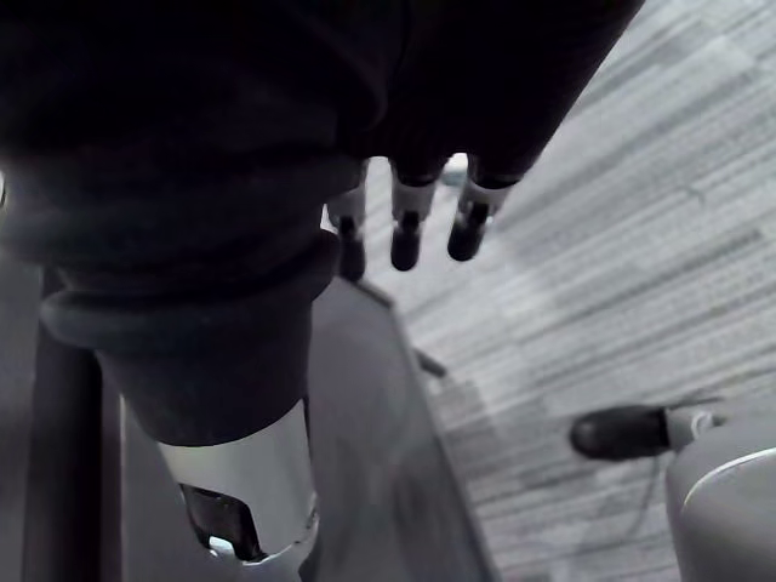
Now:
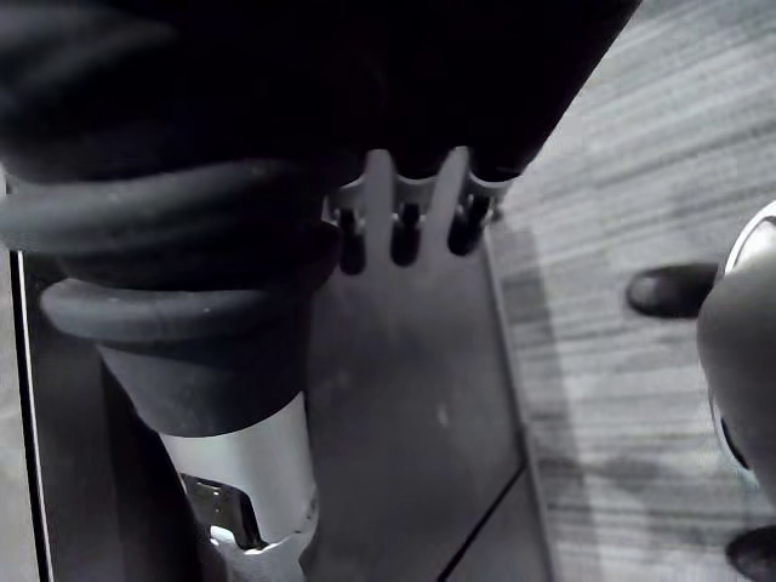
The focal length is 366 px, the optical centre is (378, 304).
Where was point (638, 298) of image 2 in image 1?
[583, 443]
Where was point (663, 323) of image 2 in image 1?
[612, 464]
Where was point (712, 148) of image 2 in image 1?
[602, 307]
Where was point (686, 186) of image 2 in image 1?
[591, 338]
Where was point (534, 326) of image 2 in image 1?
[499, 476]
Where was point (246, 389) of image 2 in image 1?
on the gripper
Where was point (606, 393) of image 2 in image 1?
[582, 547]
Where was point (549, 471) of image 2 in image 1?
out of view
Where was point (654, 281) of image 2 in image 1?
[592, 426]
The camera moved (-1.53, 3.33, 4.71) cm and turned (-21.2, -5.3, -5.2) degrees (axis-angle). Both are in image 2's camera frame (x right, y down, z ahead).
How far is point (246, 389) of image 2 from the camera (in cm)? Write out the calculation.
In image 1: it moves with the camera, so can't triangulate
Depth ≈ 6.4 cm
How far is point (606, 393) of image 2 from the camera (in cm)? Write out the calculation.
In image 1: (582, 547)
Lens distortion: small
Corrected for the turn = (582, 547) rotated by (21.2, 5.3, 5.2) degrees = (576, 407)
Parallax in x = 576 - 606 = -30 px
Pixels from centre = 576 - 378 = 198 px
Depth = (focal length * move right - pixels from centre * move ahead) / parallax = (366 * (-1.53) - 198 * 4.71) / (-30) = (-559.98 - 932.58) / (-30) = -1492.56 / (-30) = 49.8 cm
